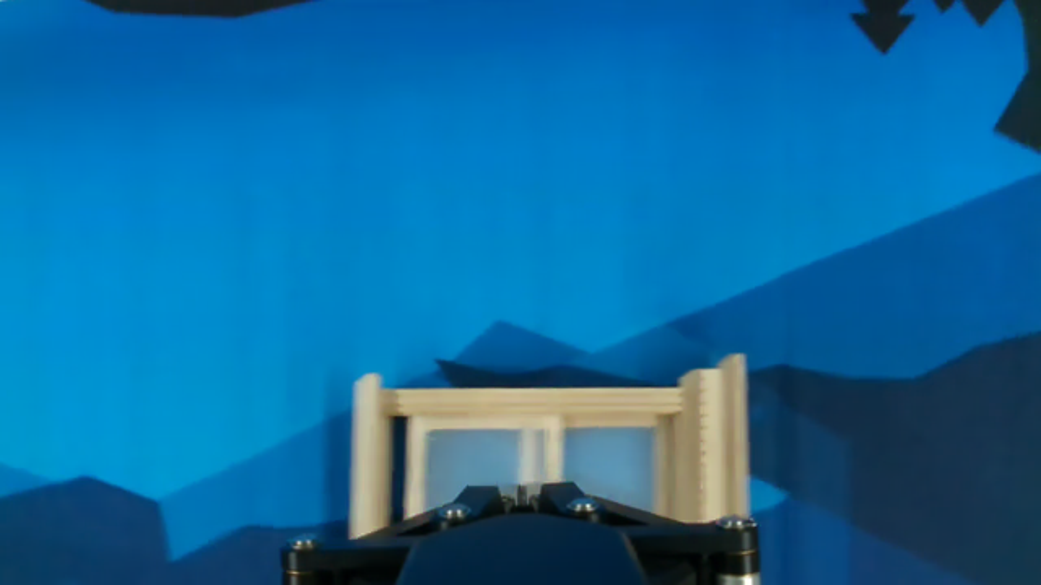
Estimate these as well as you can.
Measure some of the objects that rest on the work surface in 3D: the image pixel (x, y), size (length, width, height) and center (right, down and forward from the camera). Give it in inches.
- wooden frame: [700, 423], [5.9, 2.5, 1.0], [0.4, 2.3, 11.1] in

